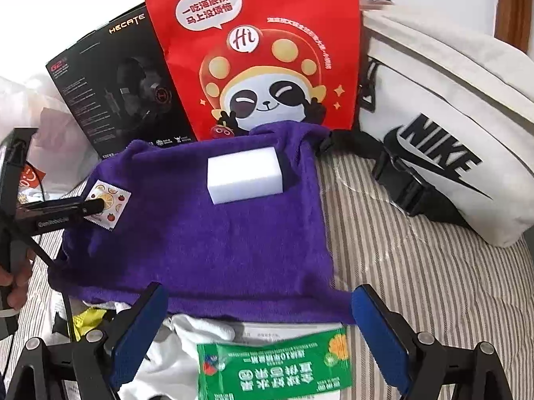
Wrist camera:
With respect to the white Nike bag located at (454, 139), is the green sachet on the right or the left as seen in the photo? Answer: left
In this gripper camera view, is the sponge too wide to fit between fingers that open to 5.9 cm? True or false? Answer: True
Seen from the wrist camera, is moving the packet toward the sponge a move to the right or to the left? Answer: right
